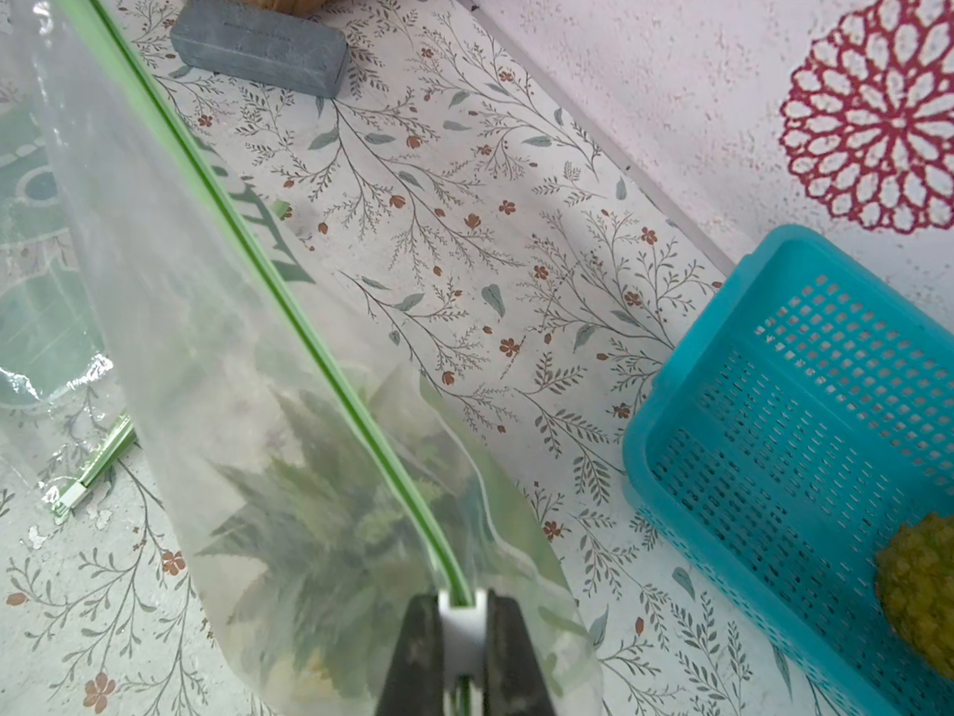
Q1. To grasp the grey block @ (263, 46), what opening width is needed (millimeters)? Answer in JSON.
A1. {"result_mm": 70}

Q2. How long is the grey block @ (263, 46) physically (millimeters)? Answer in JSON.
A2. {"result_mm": 168}

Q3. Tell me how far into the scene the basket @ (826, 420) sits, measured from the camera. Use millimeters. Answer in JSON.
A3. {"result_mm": 465}

